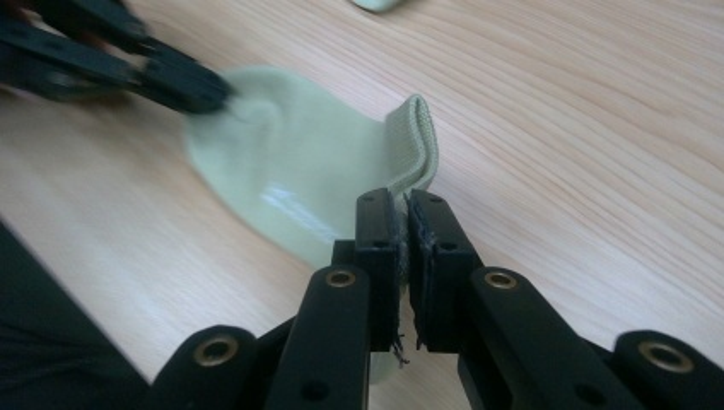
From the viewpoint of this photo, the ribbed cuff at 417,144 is 12.7 cm away.
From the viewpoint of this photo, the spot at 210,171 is 18.8 cm away.
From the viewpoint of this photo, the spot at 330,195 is 18.0 cm away.
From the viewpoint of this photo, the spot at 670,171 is 18.1 cm away.
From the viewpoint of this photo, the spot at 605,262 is 16.6 cm away.
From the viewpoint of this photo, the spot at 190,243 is 17.9 cm away.
